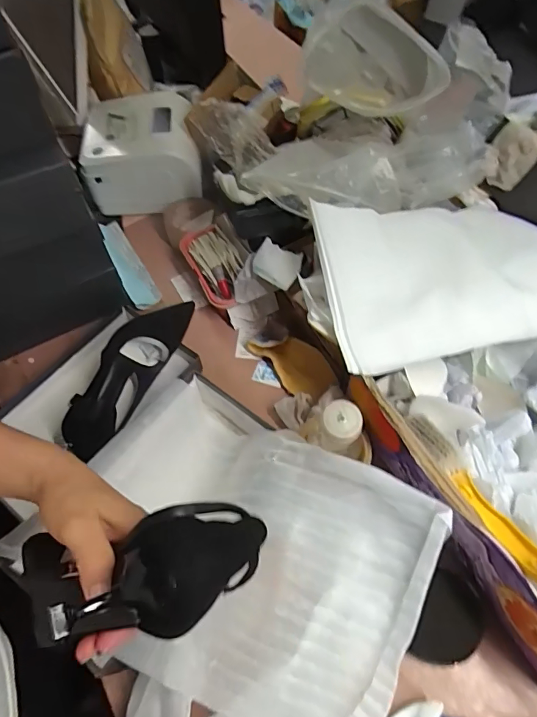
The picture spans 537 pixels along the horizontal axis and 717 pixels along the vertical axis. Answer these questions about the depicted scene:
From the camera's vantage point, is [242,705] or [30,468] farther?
[242,705]

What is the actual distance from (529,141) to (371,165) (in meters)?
0.23

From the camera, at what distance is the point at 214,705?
16.12 inches

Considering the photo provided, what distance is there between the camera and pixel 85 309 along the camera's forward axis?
0.70 meters

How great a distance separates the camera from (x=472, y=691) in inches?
18.91

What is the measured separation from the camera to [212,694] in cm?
41.2

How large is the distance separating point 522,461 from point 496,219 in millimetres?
339

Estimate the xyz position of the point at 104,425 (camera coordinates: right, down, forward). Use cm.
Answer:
(-21.8, 8.9, 60.9)

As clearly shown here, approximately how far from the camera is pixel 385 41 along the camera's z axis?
64.0cm

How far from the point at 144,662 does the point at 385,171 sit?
0.64 m

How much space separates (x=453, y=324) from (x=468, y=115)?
1.102ft

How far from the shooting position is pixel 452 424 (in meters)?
0.57

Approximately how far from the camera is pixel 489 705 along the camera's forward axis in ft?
1.56

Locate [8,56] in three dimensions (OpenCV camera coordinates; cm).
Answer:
(-24.0, -27.9, 42.2)

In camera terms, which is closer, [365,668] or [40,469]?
[40,469]

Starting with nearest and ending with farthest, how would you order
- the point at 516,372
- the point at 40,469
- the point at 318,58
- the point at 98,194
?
the point at 40,469, the point at 516,372, the point at 318,58, the point at 98,194

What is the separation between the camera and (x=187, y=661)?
414 millimetres

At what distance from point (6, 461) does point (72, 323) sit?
0.40 meters

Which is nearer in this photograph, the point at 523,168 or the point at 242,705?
the point at 242,705

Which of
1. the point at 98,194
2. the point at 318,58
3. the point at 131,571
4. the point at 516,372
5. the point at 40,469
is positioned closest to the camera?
the point at 131,571

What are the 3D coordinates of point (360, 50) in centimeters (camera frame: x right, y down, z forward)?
(13.3, -44.1, 65.6)

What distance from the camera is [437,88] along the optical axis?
1.900 feet

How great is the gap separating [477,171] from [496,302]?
201 millimetres
